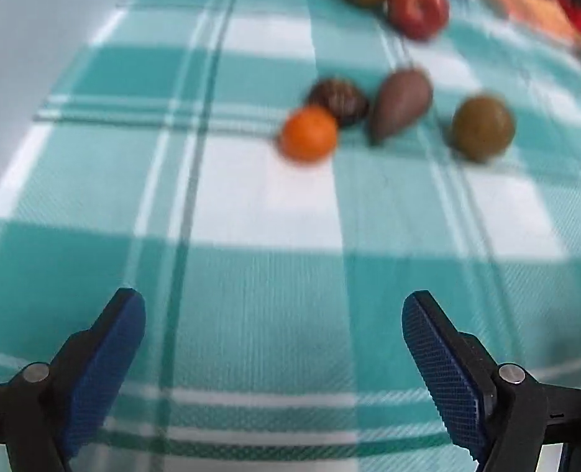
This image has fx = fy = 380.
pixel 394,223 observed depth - 21.1 cm
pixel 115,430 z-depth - 12.8 cm
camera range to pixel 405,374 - 16.3 cm
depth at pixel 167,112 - 22.9 cm
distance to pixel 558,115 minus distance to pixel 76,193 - 15.2 cm
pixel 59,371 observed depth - 7.0 cm
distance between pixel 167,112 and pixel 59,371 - 19.5 cm
